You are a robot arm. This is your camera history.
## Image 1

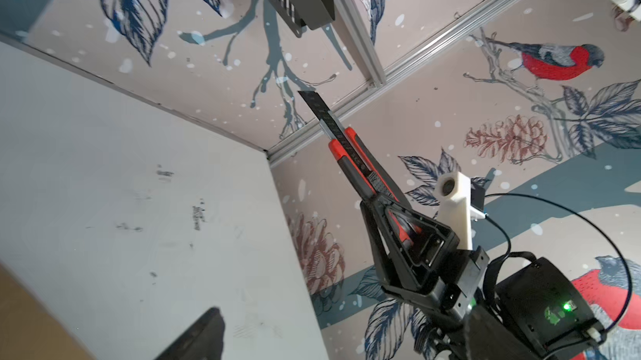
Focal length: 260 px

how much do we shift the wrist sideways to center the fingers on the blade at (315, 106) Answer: 0.023 metres to the left
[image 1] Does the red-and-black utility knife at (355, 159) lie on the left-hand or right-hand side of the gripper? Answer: right
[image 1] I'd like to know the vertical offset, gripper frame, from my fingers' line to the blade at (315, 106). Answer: 0.027 metres up
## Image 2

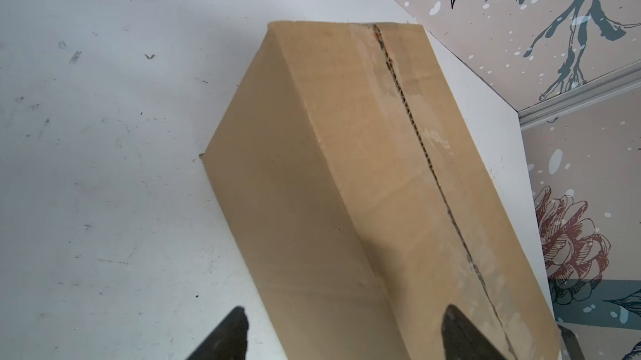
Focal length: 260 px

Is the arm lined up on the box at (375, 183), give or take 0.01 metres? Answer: nope
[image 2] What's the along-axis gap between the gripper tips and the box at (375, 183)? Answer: 0.046 metres
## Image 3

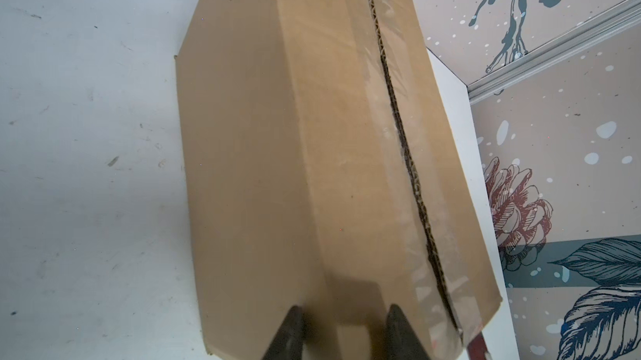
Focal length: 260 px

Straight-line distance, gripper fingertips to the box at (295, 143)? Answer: 0.061 metres
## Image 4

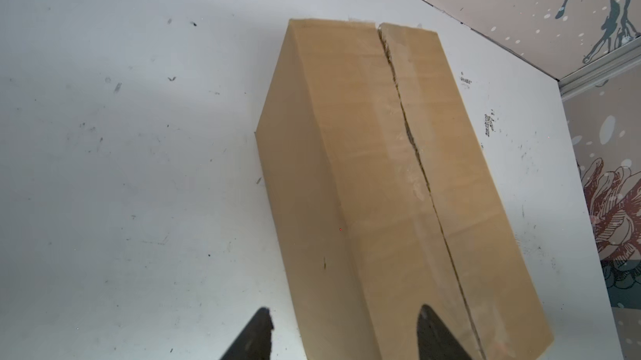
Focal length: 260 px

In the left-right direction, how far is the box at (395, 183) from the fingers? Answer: 0.034 metres to the right
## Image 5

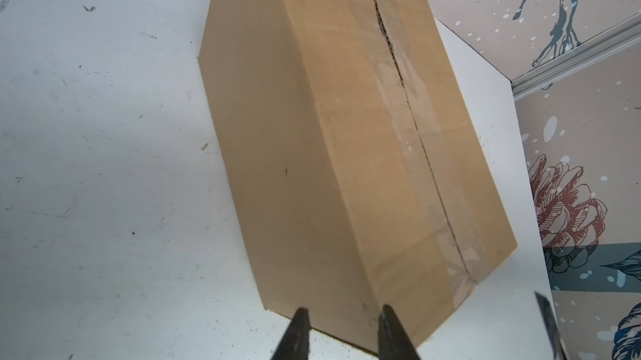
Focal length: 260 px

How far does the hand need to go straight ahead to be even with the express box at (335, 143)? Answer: 0.047 metres
